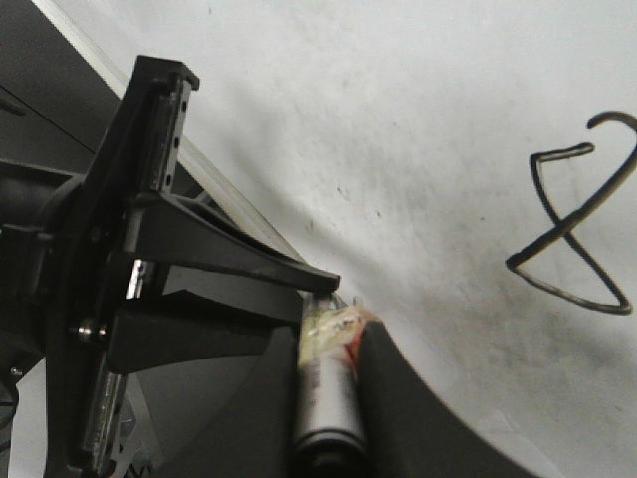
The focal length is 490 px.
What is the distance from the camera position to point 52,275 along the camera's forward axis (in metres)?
0.16

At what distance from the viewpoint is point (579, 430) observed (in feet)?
0.63

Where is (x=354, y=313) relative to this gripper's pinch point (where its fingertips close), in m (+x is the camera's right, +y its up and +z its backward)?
(0.007, 0.011, -0.002)

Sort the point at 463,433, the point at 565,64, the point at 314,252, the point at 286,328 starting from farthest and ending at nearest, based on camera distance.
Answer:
1. the point at 314,252
2. the point at 565,64
3. the point at 286,328
4. the point at 463,433

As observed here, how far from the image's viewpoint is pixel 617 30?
14.2 centimetres

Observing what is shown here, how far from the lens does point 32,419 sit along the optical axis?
16.75 inches

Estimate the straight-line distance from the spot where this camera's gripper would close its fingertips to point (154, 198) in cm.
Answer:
9.3

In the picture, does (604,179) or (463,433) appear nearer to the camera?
(463,433)

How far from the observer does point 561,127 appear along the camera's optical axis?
16.0 centimetres

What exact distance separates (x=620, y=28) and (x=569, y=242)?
0.225 ft

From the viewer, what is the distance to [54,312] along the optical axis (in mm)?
165

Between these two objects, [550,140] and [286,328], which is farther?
[550,140]

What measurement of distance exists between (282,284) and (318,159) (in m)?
0.10

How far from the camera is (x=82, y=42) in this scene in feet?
1.37

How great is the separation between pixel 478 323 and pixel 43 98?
2.798ft

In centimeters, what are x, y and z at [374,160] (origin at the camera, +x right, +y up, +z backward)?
(2.4, 3.1, -22.2)

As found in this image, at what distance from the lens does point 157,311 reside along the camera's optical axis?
0.579ft

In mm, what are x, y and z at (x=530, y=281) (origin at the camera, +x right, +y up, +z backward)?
(78, -20, -185)

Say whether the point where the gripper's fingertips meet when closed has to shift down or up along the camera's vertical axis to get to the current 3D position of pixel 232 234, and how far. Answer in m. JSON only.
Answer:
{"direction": "up", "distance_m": 0.029}

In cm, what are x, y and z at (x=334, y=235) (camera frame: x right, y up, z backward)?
(0.7, -0.4, -25.9)

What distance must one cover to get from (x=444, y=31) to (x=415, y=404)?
5.75 inches

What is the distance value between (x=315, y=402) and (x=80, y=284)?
0.12m

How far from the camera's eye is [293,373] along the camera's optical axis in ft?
0.32

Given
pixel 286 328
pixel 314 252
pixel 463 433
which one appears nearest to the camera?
pixel 463 433

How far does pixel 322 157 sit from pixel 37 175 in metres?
0.13

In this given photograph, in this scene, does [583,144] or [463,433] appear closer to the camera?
[463,433]

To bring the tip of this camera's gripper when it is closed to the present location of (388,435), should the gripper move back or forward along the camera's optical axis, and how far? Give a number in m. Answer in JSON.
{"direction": "back", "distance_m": 0.046}
